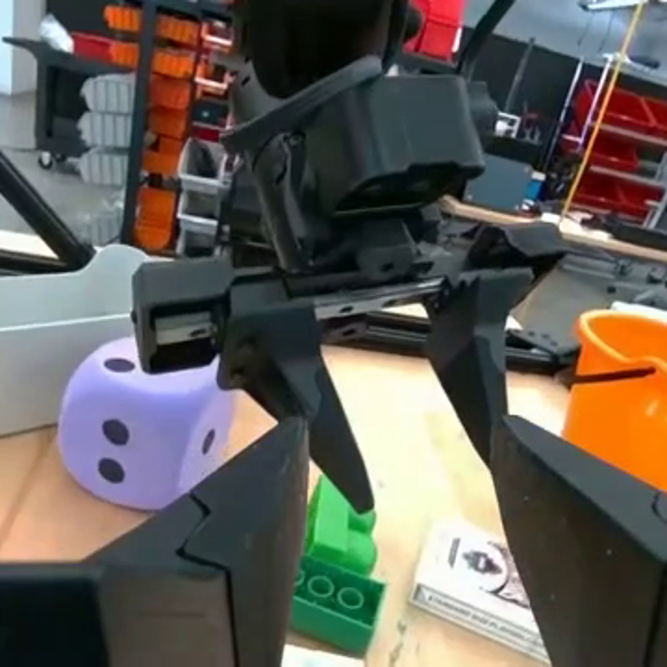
**Still short of the green block located at 338,554 after the jaws advance 300 mm straight ahead? (yes/no)**
no

**gripper has to go right for the green block located at 338,554? (yes/no)**
no

**How big a vertical shift, in the gripper's frame, aims the gripper at the green block located at 338,554, in mm?**
down: 165

